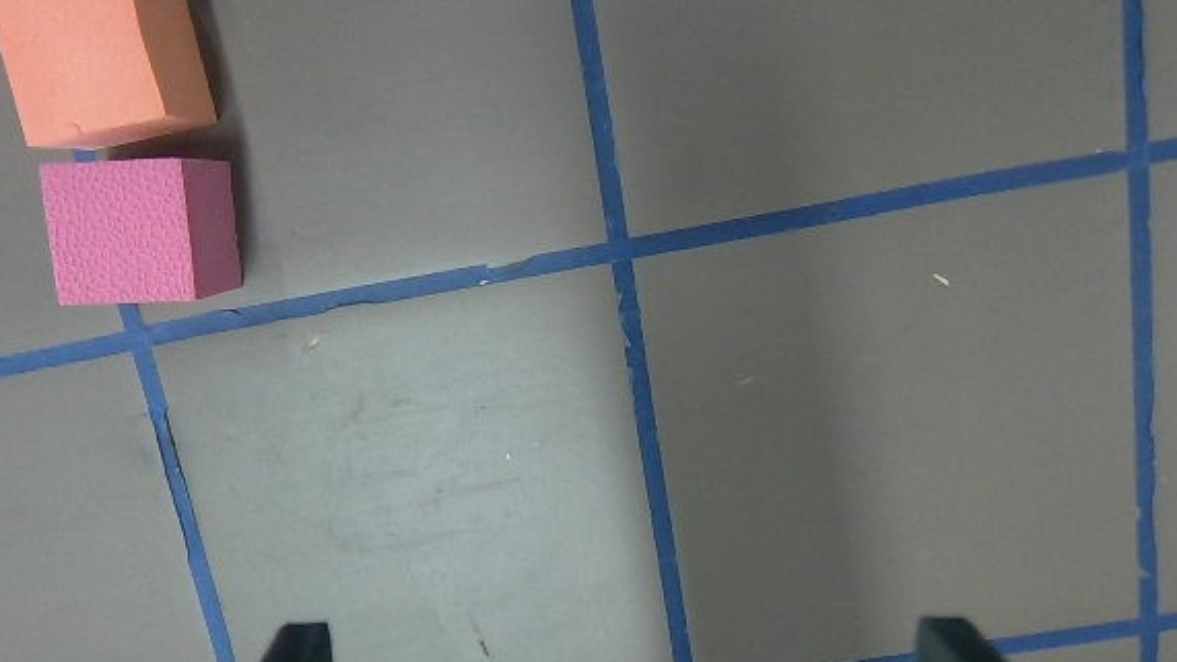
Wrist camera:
Exceeds 6.8 inches in width: the pinkish-red block at (x=145, y=229)? Yes or no?
No
I'm wondering how far the pinkish-red block at (x=145, y=229) is from the orange block at (x=97, y=44). I need it in inches. Digits only.
2.9
What's the range from the camera to the orange block at (x=97, y=44) in inches? Digits only.
15.1
For this image, determine the depth of the pinkish-red block at (x=145, y=229). I need it in inches. Digits only.
15.8
